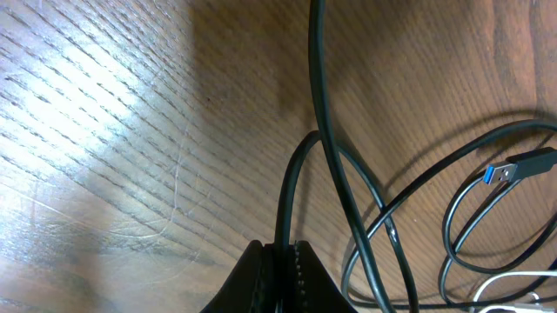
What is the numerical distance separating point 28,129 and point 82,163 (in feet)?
0.069

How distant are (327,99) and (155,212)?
9.8cm

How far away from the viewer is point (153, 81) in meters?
0.107

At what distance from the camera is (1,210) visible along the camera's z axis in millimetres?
118

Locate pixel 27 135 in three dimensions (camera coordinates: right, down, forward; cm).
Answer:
(-9.6, -0.8, 10.6)

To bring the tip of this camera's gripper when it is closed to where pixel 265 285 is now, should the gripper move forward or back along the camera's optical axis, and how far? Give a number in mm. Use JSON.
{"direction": "back", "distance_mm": 22}

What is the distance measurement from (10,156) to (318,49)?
127 mm

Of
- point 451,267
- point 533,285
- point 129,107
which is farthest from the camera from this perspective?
point 533,285

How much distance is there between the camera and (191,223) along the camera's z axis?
0.477 ft

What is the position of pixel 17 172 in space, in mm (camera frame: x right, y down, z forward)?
(-105, 6, 111)

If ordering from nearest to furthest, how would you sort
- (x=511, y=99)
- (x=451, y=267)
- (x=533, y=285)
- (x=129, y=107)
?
(x=129, y=107)
(x=511, y=99)
(x=451, y=267)
(x=533, y=285)

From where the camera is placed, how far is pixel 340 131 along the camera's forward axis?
5.48 inches

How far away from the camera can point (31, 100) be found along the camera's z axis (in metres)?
0.100

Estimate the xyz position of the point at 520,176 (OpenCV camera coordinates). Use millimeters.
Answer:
(151, 12, 177)

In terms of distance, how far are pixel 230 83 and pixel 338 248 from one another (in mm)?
128

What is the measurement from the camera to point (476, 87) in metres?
0.146

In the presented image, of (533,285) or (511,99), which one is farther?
(533,285)

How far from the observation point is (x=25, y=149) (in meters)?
0.108

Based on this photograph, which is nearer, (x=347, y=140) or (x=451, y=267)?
(x=347, y=140)

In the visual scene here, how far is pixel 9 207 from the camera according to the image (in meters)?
0.118

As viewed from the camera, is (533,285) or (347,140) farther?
(533,285)

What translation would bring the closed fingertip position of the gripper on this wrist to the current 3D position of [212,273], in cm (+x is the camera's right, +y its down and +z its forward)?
(-3.9, 3.6, 7.3)

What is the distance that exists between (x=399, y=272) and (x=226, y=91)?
0.633 feet

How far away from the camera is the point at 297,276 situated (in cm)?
7.1

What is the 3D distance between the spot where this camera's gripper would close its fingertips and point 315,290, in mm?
35

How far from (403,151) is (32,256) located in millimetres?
193

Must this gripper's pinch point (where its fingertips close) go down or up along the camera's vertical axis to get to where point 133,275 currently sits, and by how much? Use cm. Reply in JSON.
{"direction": "down", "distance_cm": 3.1}
